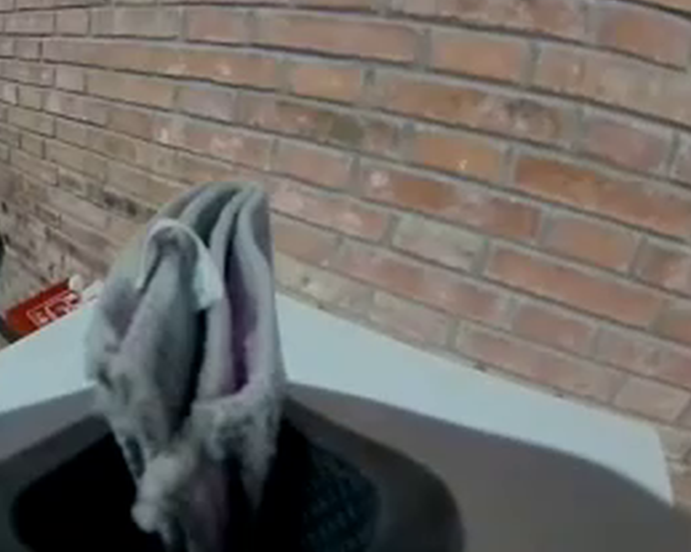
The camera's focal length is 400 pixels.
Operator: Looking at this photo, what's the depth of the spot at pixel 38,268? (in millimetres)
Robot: Its depth is about 916 millimetres.
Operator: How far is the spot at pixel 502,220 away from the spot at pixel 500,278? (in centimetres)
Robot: Approximately 7.7 centimetres.
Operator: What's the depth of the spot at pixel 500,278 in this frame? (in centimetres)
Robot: It's 54.5 centimetres away.
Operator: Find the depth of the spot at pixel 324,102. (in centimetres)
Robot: I'd say 50.9 centimetres.
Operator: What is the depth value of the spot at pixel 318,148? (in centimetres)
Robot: 53.8 centimetres from the camera.
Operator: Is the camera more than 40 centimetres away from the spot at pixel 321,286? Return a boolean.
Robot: True
